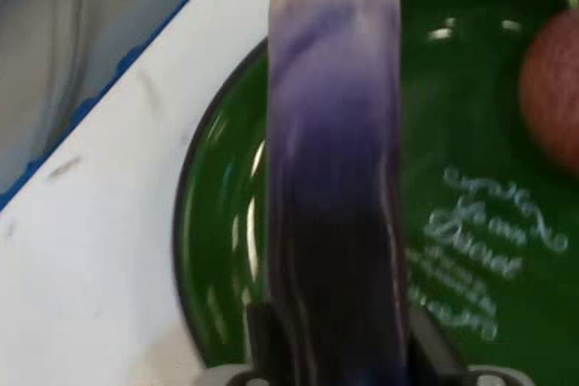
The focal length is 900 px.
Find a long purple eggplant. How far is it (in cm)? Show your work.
Location: (335, 241)
Edge pixels: (270, 184), (399, 178)
Size in the image = √((399 − 270)² + (184 − 178)²) = 129 px
Real size ≈ 2.3 cm
Distance = focal length × real size / size in the image = 900 × 2.3 / 129 = 16.0 cm
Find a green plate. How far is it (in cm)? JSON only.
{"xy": [528, 261], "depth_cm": 36.2}
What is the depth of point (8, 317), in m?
0.42
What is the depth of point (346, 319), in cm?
15.7
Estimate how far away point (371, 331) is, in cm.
15.6
